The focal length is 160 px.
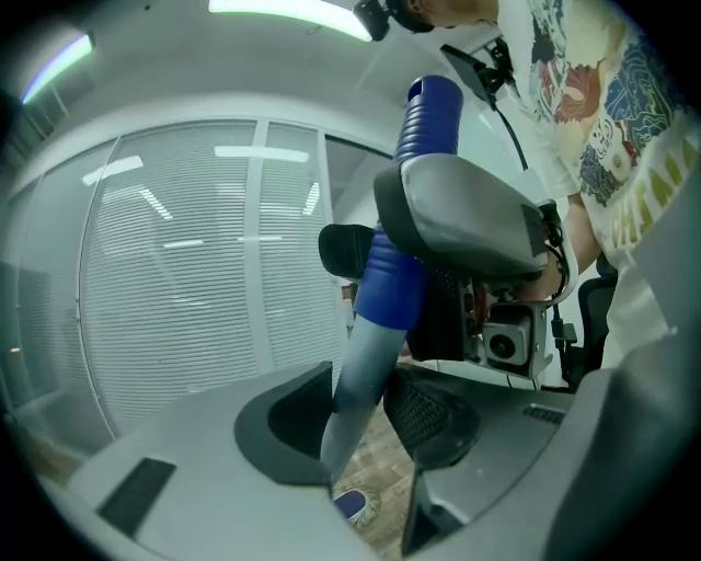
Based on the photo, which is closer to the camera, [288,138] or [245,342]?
[245,342]

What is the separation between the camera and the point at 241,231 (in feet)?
2.595

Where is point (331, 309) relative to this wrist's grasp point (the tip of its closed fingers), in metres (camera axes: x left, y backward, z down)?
(0.156, -0.881, 0.125)

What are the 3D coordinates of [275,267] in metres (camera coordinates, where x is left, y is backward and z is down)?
(0.446, -0.864, -0.070)

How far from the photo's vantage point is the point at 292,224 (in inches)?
36.82

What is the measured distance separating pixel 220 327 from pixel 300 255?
1.924ft

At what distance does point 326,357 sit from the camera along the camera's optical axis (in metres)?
0.937

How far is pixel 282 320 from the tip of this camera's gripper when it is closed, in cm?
86.2

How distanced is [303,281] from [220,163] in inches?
36.98

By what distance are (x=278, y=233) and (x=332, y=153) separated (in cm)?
97.1

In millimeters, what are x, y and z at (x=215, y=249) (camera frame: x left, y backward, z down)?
(748, -718, -166)

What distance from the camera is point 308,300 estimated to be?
3.056 ft

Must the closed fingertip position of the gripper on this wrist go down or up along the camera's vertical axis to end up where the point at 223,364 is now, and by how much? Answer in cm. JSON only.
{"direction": "down", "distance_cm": 38.3}

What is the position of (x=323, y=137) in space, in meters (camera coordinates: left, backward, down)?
(0.262, -1.090, -1.172)

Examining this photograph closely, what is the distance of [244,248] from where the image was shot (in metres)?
0.792

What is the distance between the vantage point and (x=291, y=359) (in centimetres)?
84.2

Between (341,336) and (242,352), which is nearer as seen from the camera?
(242,352)

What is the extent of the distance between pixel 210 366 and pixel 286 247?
2.544 ft

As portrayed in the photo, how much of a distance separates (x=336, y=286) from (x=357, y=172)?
47.45 inches

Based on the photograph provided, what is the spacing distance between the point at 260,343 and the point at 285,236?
61.8 cm

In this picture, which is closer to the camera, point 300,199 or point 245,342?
point 245,342

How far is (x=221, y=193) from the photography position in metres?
0.742

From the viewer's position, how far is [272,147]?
900 mm

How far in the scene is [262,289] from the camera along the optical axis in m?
0.816
